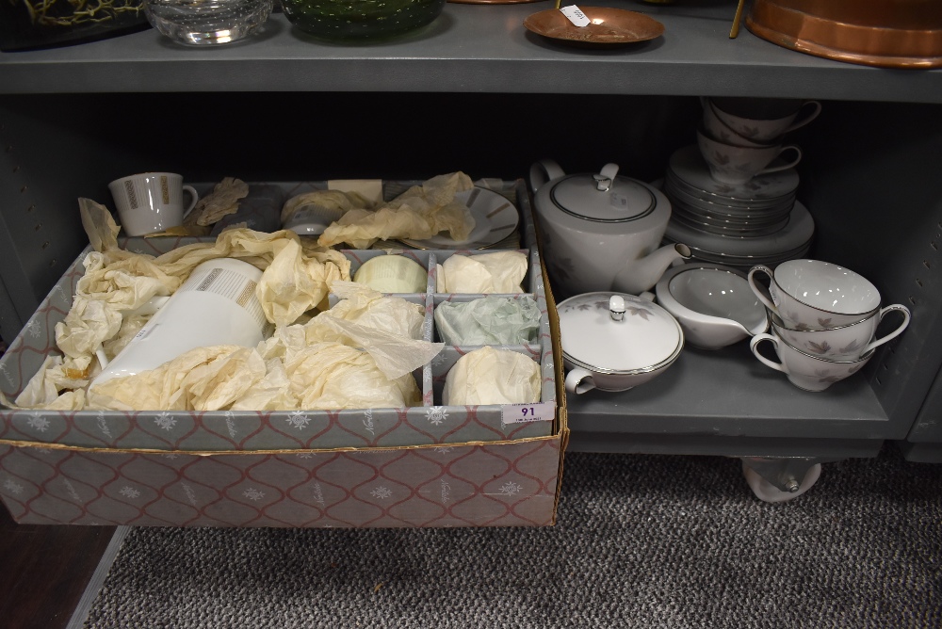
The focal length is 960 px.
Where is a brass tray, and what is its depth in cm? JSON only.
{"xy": [598, 26], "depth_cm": 80.8}
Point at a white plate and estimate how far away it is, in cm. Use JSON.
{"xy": [755, 244], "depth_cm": 97.9}
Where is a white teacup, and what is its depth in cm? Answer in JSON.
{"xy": [843, 336], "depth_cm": 84.4}
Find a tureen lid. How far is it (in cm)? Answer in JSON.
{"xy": [618, 332], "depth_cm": 88.2}
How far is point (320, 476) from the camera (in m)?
0.755
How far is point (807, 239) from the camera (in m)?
0.982
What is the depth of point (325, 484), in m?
0.762
